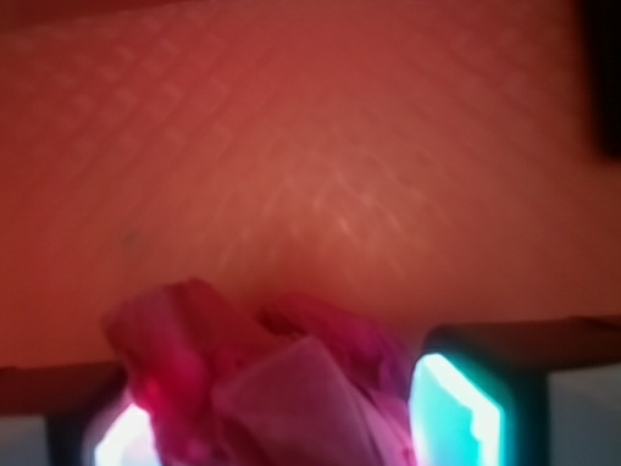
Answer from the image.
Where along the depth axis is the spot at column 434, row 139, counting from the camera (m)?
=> 0.115
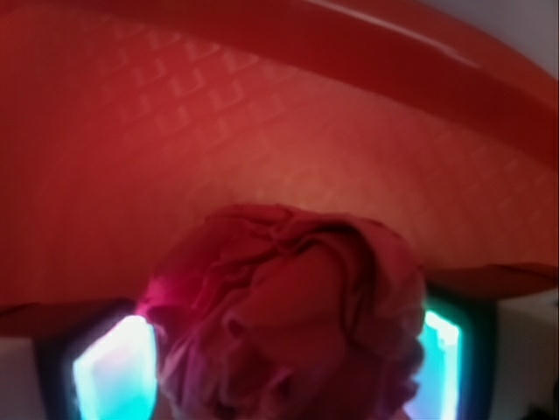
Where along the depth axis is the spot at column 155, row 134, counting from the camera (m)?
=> 0.081
